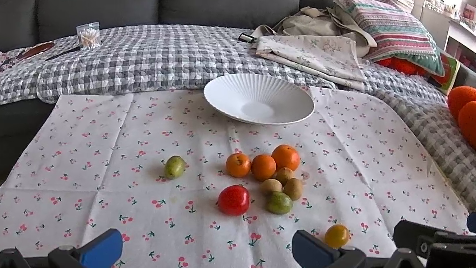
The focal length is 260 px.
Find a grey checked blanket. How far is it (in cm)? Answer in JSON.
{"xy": [141, 61], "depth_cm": 55.5}
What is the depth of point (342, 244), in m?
0.266
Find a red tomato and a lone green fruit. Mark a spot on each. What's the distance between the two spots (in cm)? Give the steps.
Red tomato: pixel (233, 199), depth ≈ 30.4 cm
Lone green fruit: pixel (174, 166), depth ≈ 35.3 cm
Gap across the image ≈ 8.5 cm
Depth gap = 35.3 − 30.4 = 4.9 cm
Distance = √(gap across the image² + depth gap²) = √(8.5² + 4.9²) = 9.8 cm
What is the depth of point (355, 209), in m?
0.315
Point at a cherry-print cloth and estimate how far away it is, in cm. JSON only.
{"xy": [148, 130], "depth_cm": 44.9}
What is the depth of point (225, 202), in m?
0.307
